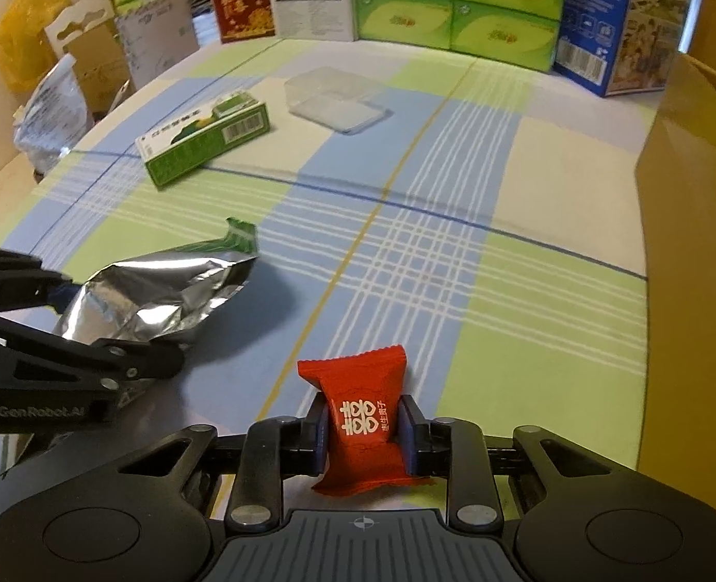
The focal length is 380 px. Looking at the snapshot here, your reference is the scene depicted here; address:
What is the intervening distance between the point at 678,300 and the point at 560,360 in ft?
0.25

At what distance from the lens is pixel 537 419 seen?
16.5cm

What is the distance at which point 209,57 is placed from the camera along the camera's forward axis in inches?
18.80

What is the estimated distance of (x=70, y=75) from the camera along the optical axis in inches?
29.32

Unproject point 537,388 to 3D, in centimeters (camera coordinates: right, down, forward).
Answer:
(8.9, 4.8, 17.4)

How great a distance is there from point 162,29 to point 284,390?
129.1cm

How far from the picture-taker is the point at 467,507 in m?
0.06

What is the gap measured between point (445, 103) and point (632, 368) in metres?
0.29

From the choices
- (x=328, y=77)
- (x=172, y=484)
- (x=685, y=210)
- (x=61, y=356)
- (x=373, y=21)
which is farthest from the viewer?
(x=373, y=21)

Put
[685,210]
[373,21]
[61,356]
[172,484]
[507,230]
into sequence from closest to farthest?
[172,484] < [61,356] < [685,210] < [507,230] < [373,21]

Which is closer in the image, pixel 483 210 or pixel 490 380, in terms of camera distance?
pixel 490 380

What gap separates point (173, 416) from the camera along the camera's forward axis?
17.5cm

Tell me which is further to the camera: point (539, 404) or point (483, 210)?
point (483, 210)

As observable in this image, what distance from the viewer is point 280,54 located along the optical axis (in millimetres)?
449

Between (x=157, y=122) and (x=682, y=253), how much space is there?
1.600ft

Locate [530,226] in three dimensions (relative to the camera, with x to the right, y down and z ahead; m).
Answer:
(0.114, -0.044, 0.239)

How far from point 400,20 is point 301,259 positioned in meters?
0.40

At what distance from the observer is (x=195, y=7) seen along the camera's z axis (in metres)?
1.03

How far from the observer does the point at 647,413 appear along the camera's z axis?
0.15 meters

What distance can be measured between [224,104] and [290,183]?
0.385 ft

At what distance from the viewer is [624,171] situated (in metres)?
0.28

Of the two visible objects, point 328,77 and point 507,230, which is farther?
point 328,77

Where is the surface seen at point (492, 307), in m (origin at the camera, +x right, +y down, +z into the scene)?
(0.074, 0.008, 0.204)
